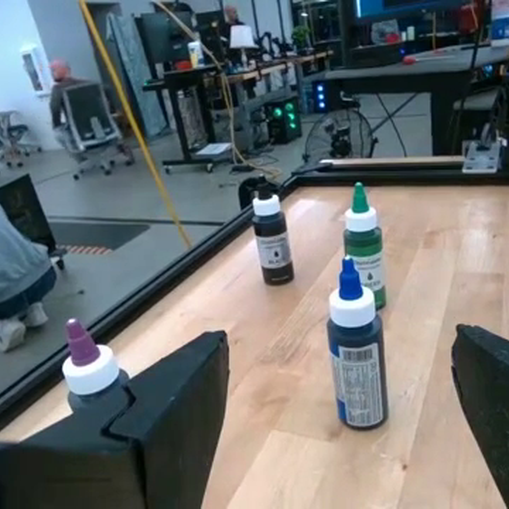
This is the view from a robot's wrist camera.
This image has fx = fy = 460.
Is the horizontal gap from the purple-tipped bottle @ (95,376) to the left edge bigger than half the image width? No
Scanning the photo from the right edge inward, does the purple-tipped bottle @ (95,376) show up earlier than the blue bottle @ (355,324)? No
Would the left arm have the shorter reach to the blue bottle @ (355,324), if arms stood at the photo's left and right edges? No
